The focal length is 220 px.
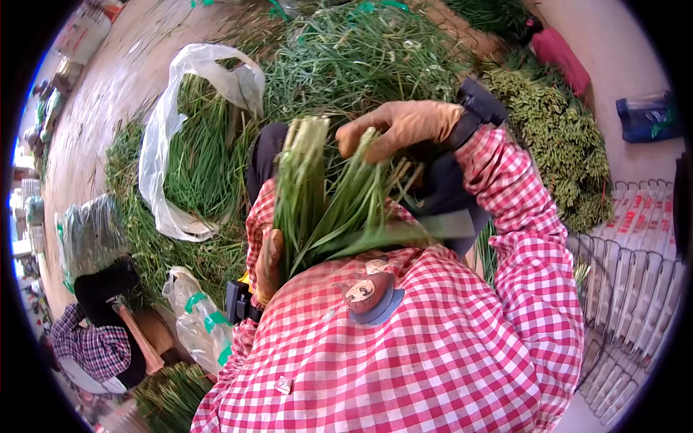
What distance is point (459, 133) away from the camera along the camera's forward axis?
8.89 inches

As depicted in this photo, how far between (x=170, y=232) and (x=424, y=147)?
2.639 ft

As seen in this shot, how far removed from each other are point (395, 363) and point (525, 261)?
168 mm

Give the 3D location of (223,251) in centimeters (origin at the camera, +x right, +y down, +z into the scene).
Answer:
(-49.1, 16.2, 74.6)

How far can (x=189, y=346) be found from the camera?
1.995 feet

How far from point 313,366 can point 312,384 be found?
15 millimetres

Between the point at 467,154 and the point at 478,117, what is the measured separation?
4.9 centimetres

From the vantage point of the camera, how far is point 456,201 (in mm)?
424

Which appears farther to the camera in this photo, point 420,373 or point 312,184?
point 312,184

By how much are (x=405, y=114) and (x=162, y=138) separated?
1.934ft

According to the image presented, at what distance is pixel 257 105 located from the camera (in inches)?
22.88

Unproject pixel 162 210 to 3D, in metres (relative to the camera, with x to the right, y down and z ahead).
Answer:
(-0.561, 0.004, 0.484)

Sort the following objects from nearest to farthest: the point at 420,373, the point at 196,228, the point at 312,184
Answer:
1. the point at 420,373
2. the point at 312,184
3. the point at 196,228

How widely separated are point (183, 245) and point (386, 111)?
2.921 ft

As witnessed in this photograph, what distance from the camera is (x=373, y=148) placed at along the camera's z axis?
9.81 inches

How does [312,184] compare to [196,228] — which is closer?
[312,184]

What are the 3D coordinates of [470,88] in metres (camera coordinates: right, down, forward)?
(0.144, -0.147, 0.215)

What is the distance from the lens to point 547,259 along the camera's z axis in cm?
16.7

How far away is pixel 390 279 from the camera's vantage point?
0.23m

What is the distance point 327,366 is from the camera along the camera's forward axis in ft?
0.45

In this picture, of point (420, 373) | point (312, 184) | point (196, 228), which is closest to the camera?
point (420, 373)

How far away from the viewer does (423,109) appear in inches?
9.11
